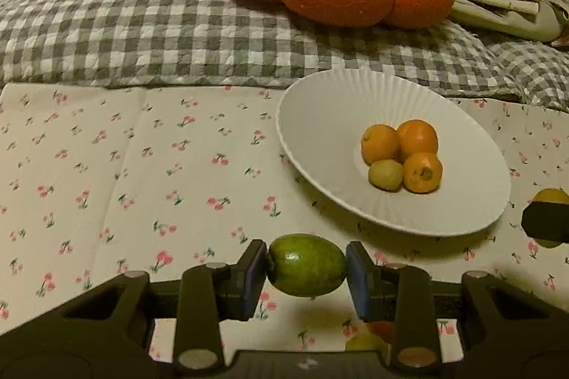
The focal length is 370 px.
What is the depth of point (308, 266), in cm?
13.9
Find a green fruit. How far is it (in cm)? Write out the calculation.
Location: (306, 265)
Edge pixels: (307, 234), (307, 298)
Span in pixels = 298 − 234 = 64 px
Actual span ≈ 2.6 cm
Distance from the camera = focal length × actual span / span in pixels = 370 × 2.6 / 64 = 15.0 cm
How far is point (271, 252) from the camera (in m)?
0.15
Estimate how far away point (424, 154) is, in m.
0.30
